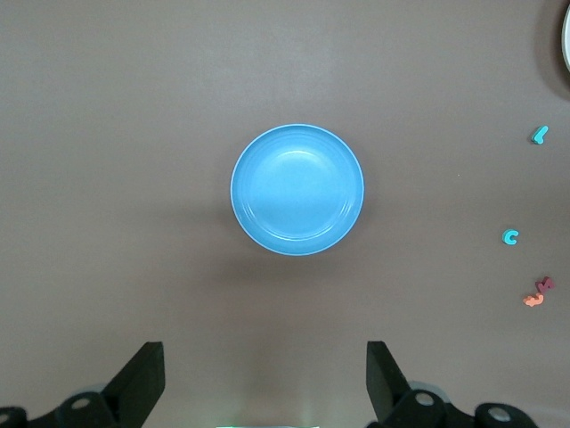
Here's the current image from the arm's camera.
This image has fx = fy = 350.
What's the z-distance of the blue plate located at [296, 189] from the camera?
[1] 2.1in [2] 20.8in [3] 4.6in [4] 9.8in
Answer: [2]
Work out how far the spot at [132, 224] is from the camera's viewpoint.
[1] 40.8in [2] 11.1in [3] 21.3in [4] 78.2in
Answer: [3]
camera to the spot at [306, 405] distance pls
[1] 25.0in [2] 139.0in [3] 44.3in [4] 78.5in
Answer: [1]
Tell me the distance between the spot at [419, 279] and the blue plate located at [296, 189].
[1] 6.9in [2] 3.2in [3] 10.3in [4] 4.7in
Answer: [3]
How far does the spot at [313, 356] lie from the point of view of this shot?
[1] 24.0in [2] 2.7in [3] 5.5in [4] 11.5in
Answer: [1]
